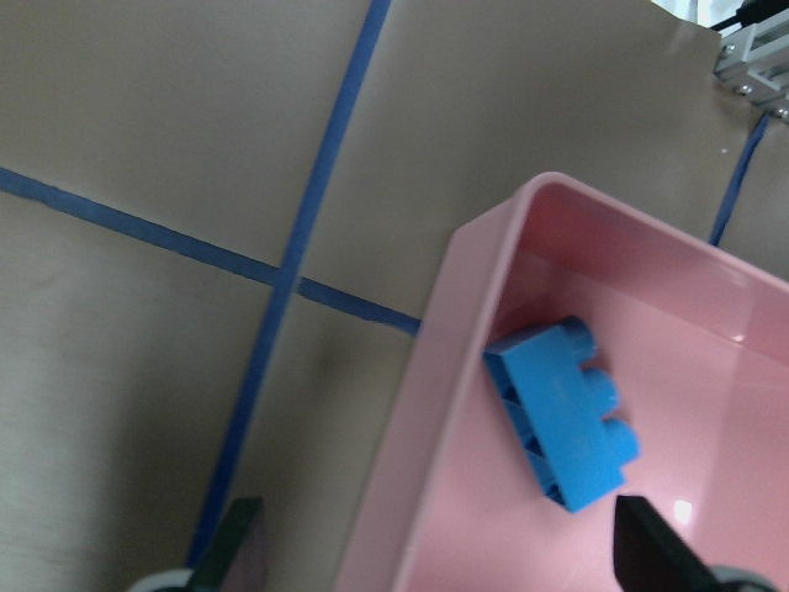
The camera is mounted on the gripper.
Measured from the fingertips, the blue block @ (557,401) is 6.1 inches away.
